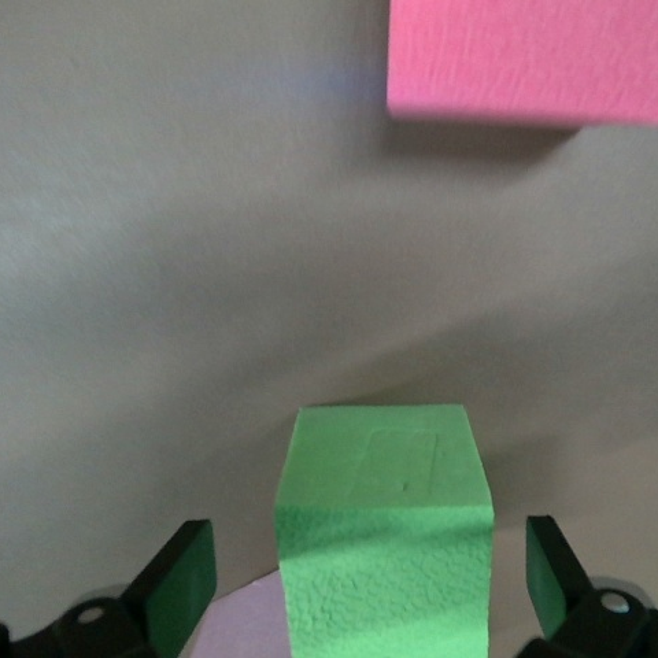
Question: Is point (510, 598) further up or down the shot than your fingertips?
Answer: In the shot, point (510, 598) appears further down.

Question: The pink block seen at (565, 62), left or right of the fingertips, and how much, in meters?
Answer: The side offset from the fingertips to the pink block seen at (565, 62) works out to 0.041 m right.

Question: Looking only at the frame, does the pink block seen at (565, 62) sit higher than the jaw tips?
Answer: Yes.

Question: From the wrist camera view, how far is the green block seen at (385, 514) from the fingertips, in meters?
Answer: The distance from the fingertips to the green block seen at (385, 514) is 0.033 m.

